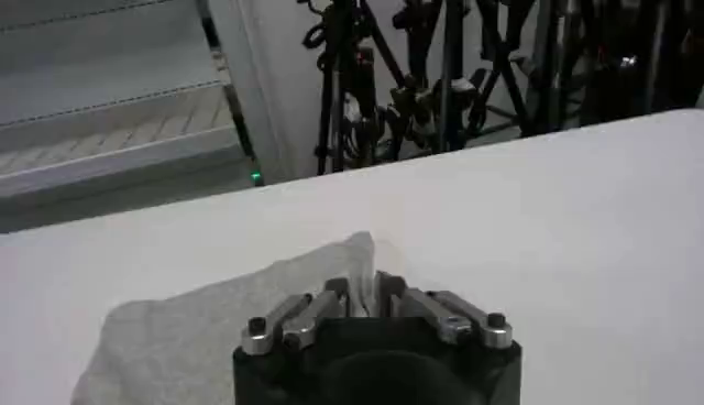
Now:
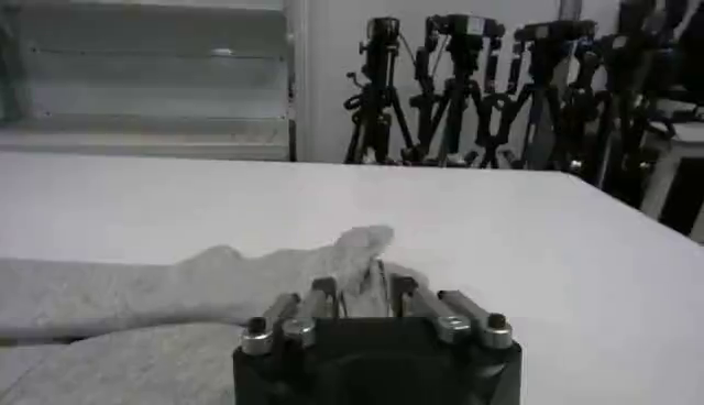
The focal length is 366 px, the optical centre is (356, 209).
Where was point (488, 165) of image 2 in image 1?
[500, 82]
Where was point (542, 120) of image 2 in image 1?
[570, 5]
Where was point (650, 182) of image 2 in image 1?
out of view
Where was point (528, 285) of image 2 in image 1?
out of view
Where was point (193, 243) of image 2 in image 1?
out of view
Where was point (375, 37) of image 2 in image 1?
out of view
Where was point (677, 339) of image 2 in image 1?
out of view
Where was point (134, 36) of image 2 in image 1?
out of view
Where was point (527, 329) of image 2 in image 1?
out of view
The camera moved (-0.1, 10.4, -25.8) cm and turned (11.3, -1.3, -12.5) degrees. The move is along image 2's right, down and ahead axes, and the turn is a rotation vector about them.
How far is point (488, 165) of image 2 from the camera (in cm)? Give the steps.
Match in image 1: (500, 82)
Lens distortion: small
With the camera's turn undone = (500, 82) rotated by (-11.3, 1.3, 12.5) degrees = (520, 191)
Parallax in x = 520 - 488 = 32 px
Pixels from centre = 520 - 356 = 164 px
Depth = (focal length × move right - pixels from centre × move ahead) / parallax = (366 × (-0.1) - 164 × (-25.8)) / 32 = (-36.6 - (-4231.2)) / 32 = 4194.6 / 32 = 131.1 cm
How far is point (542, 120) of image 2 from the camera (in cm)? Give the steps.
Match in image 1: (570, 5)
Lens distortion: small
With the camera's turn undone = (570, 5) rotated by (-11.3, 1.3, 12.5) degrees = (595, 136)
Parallax in x = 595 - 542 = 53 px
Pixels from centre = 595 - 356 = 239 px
Depth = (focal length × move right - pixels from centre × move ahead) / parallax = (366 × (-0.1) - 239 × (-25.8)) / 53 = (-36.6 - (-6166.2)) / 53 = 6129.6 / 53 = 115.7 cm
